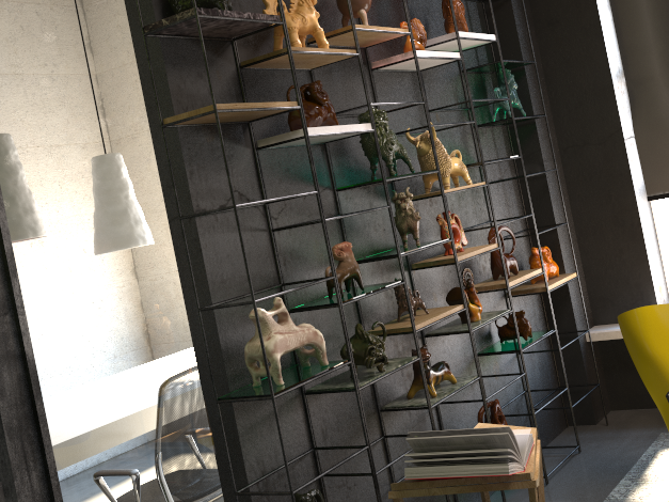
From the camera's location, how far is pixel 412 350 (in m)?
4.28

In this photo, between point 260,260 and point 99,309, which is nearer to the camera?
point 99,309

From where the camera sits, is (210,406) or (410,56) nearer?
(210,406)

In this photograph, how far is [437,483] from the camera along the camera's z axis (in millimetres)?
3479

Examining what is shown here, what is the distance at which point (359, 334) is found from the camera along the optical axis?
385cm

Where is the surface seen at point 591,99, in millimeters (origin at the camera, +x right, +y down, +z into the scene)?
(1627, -954, 5840)

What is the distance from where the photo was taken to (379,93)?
184 inches

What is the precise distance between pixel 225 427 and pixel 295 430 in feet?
1.12

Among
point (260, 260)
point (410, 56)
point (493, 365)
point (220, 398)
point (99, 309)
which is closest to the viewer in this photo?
point (99, 309)

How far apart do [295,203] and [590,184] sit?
8.71 ft

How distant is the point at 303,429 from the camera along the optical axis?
3853 mm

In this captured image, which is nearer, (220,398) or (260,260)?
(220,398)

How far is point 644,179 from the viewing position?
5.73 m

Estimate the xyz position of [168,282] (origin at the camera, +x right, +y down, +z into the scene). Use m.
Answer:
(-0.60, 0.11, 3.45)

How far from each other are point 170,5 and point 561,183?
127 inches

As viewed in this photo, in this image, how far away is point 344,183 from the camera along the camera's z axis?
4.31m

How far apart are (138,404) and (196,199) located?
0.77m

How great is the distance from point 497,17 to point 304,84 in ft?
7.58

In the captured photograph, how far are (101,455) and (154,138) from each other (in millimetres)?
1125

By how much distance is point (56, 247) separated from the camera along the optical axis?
308 cm

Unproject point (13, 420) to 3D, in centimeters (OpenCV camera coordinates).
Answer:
(-94, 49, 288)

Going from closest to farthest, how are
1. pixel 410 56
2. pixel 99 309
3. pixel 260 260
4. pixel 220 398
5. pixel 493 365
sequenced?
pixel 99 309 < pixel 220 398 < pixel 260 260 < pixel 410 56 < pixel 493 365

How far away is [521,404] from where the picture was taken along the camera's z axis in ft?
17.9
